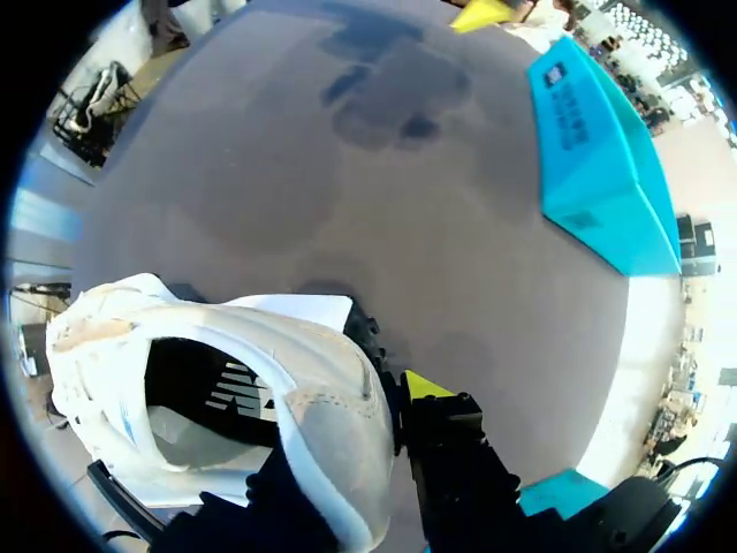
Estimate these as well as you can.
What's the range from the camera to the spot at pixel (433, 115)? Answer in mm.
225

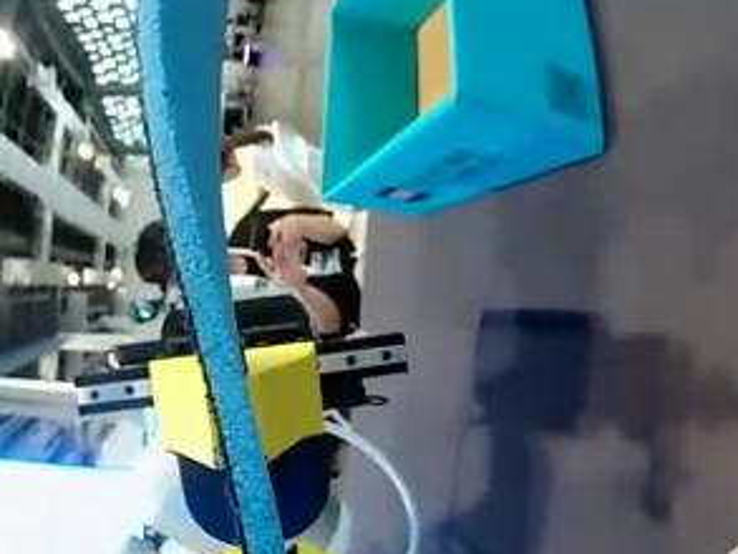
What's the range from the camera to the spot at pixel (651, 326)? Answer in mm.
336

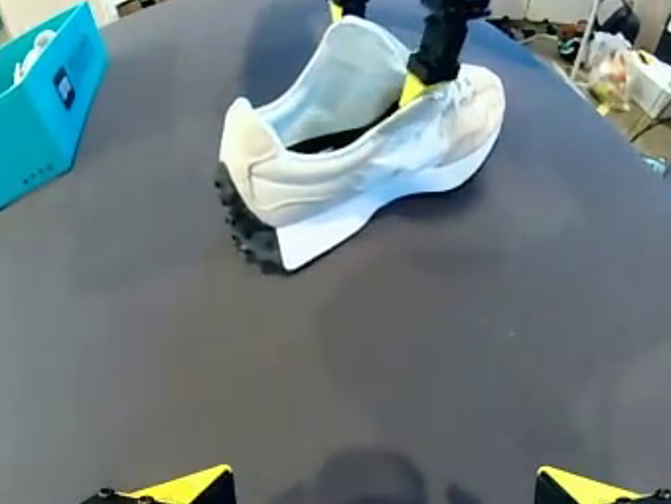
What's the range from the camera to the spot at pixel (608, 111)? Answer in mm.
1732

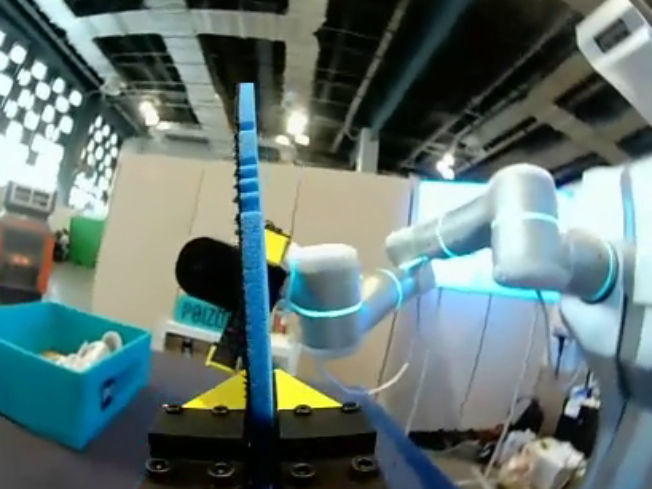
What's the range from the camera to the spot at pixel (396, 61)? Answer in mm.
5252

